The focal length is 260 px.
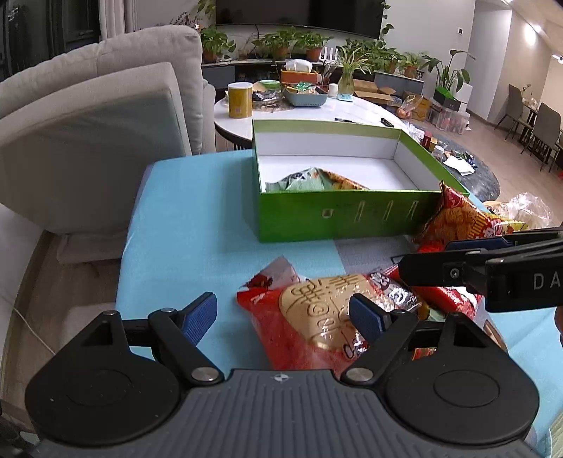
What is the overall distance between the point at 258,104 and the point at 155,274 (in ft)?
2.766

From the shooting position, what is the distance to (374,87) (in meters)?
2.091

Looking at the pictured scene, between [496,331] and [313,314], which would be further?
[496,331]

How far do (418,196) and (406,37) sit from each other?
2.960 metres

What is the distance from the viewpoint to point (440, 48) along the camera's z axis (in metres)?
2.083

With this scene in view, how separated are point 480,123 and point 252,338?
458.0cm

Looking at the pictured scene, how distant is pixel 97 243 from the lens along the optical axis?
0.684m

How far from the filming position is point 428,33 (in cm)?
195.5

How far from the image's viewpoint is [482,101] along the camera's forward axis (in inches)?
109.81

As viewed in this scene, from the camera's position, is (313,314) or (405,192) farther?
(405,192)

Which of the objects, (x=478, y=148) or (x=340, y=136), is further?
(x=478, y=148)

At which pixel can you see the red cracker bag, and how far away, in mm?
[317,317], 158 mm

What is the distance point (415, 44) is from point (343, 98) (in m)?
2.142

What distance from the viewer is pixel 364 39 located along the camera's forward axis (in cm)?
199.4

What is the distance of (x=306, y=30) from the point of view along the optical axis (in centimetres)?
187.2

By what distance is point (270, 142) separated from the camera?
416 millimetres

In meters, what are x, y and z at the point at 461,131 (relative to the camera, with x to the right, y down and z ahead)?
(2.011, -1.171, 2.267)

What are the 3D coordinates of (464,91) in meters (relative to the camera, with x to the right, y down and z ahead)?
(2.147, -1.698, 2.176)
